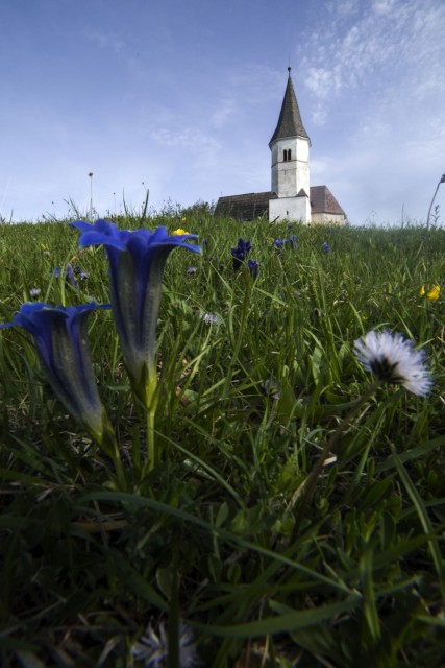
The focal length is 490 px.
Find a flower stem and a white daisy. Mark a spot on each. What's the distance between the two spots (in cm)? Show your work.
Flower stem: pixel (324, 455), depth ≈ 14.0 cm
White daisy: pixel (394, 360), depth ≈ 14.0 cm
Gap in the image plane ≈ 3.3 cm
Depth gap = 14.0 - 14.0 = 0.0 cm
Total distance = √(gap in the image plane² + depth gap²) = √(3.3² + 0.0²) = 3.3 cm
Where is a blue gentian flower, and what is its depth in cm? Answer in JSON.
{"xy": [134, 288], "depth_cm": 14.3}
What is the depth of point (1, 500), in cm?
14.6
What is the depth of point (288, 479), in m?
0.15
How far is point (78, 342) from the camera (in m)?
0.14
